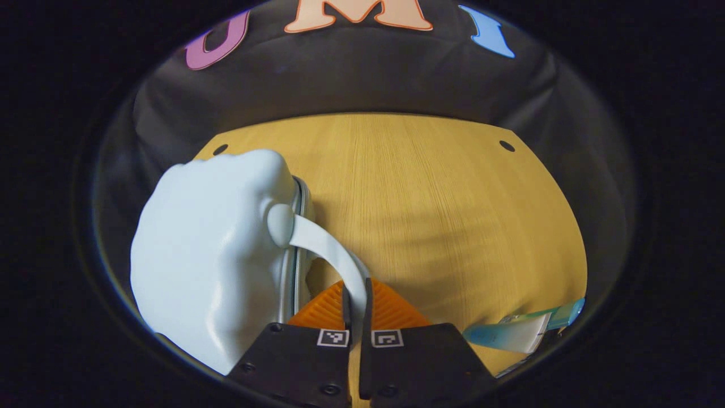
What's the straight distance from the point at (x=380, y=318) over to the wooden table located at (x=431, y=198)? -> 21 cm
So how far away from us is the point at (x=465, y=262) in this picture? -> 20 cm
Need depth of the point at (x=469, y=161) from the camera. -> 31 cm
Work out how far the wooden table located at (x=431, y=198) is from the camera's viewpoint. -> 26 cm
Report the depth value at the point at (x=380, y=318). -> 8 cm
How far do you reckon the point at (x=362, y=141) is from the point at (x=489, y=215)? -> 28 cm
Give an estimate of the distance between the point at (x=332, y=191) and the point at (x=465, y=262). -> 22 cm
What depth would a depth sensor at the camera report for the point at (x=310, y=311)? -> 9 cm
